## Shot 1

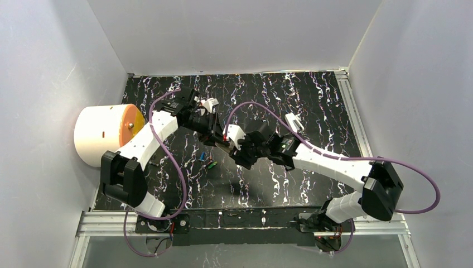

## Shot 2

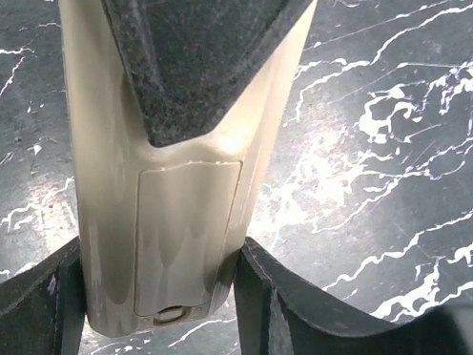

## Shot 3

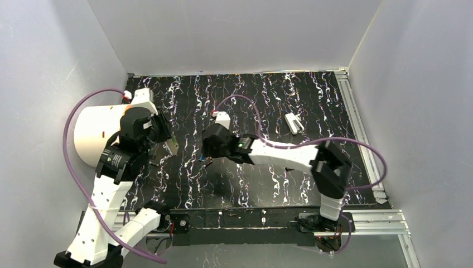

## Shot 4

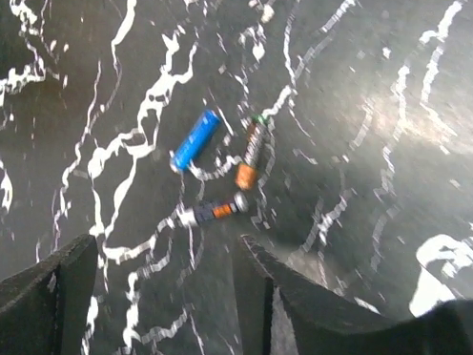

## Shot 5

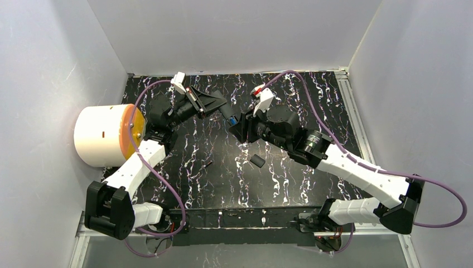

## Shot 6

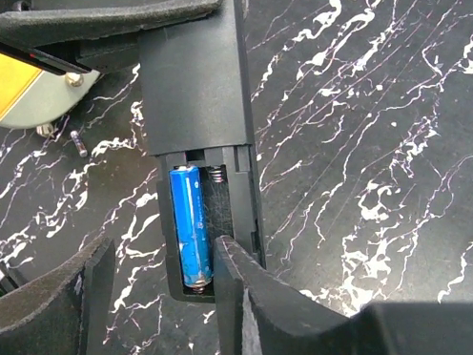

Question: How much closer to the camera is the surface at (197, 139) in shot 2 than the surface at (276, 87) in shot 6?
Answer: 0.429 m

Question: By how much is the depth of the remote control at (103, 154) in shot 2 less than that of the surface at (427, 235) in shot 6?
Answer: 0.330 m

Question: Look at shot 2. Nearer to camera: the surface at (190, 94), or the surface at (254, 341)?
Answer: the surface at (190, 94)

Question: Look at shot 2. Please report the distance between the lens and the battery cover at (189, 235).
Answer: 0.103 m

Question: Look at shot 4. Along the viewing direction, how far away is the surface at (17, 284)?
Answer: 0.090 m

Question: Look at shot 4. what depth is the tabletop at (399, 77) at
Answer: 0.232 m

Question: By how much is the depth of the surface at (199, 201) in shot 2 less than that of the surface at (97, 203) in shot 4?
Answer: 0.187 m

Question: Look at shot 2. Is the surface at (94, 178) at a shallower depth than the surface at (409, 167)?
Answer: yes

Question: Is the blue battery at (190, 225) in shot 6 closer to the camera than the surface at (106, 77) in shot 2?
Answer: no

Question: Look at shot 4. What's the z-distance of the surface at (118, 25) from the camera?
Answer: 0.274 m

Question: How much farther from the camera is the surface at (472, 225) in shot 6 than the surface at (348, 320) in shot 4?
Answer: 0.336 m

